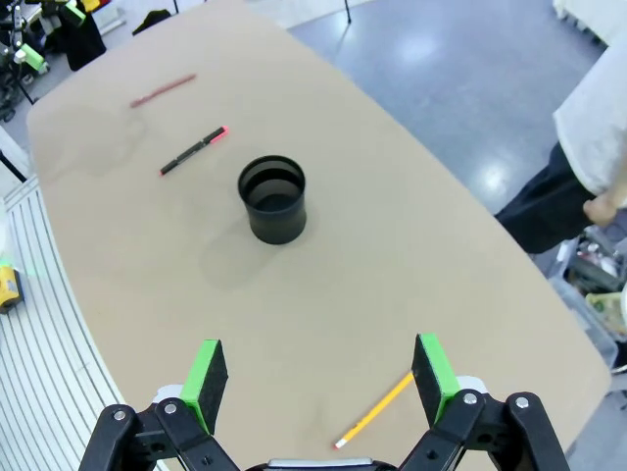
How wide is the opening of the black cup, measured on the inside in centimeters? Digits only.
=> 7.5
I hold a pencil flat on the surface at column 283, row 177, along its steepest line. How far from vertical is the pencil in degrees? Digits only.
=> 6
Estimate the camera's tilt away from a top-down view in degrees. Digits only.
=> 23
